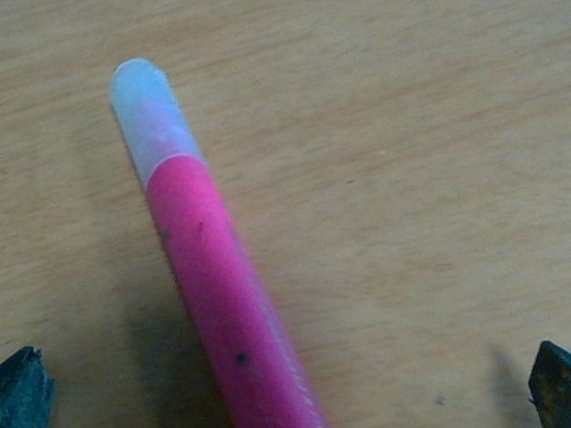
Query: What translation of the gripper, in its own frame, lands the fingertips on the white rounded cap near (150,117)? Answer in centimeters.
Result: left: 2.7 cm, up: 2.7 cm and forward: 5.3 cm
